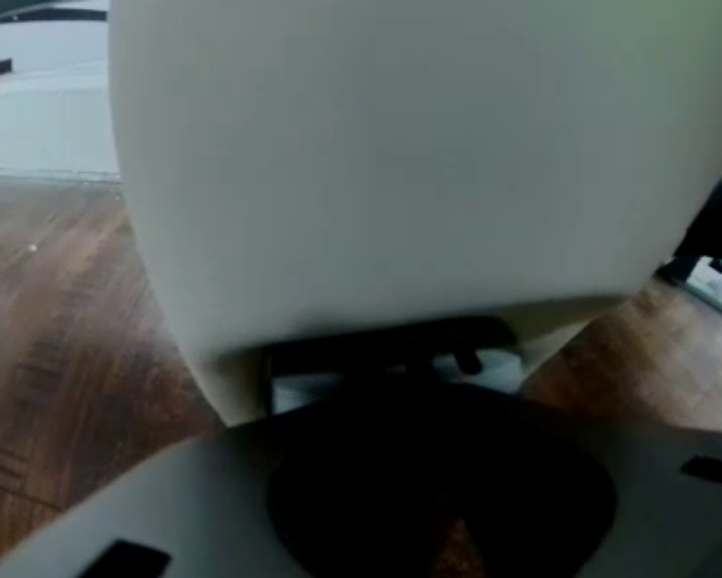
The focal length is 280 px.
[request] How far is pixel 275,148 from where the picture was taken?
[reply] ~6.6 cm
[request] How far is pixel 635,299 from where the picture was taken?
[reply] ~29.8 cm
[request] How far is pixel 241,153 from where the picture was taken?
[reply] ~8.0 cm
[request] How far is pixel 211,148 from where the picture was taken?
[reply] ~7.5 cm
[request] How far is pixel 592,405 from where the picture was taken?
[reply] ~17.3 cm
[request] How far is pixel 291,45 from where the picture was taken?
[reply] ~6.0 cm
